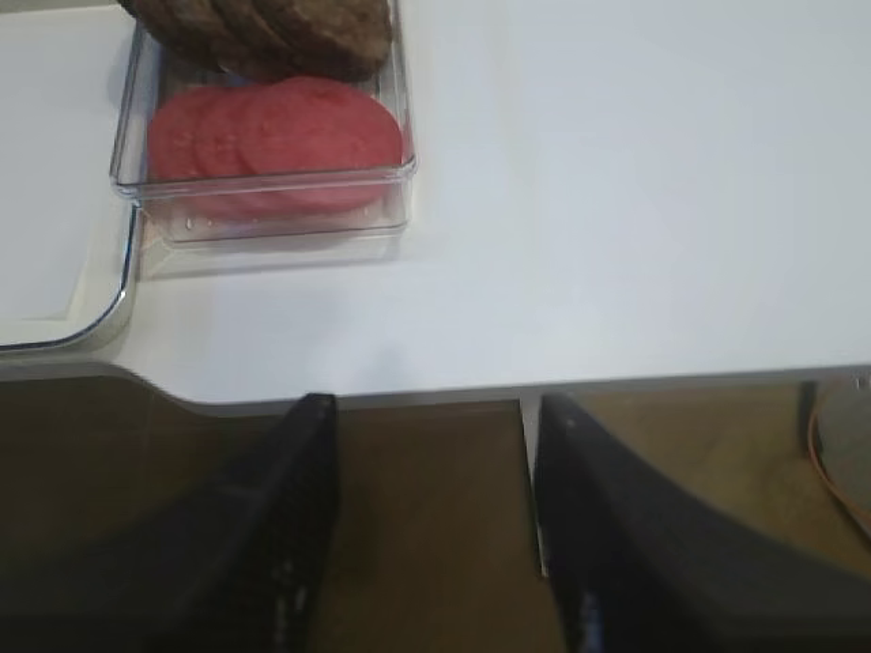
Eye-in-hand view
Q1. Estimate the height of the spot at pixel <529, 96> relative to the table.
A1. Its height is 0 millimetres.

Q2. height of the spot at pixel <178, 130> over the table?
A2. Its height is 37 millimetres.

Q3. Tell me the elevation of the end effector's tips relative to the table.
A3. The tips are 155 millimetres up.

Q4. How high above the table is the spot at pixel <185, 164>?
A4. Its height is 35 millimetres.

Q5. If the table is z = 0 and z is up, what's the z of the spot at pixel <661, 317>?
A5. Its height is 0 millimetres.

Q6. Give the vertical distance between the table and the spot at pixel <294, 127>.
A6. Its height is 32 millimetres.

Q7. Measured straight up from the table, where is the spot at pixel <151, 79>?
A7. It's 32 millimetres up.

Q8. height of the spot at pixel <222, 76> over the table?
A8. Its height is 27 millimetres.

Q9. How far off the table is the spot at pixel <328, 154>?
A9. Its height is 28 millimetres.

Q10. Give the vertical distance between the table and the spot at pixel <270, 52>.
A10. Its height is 40 millimetres.

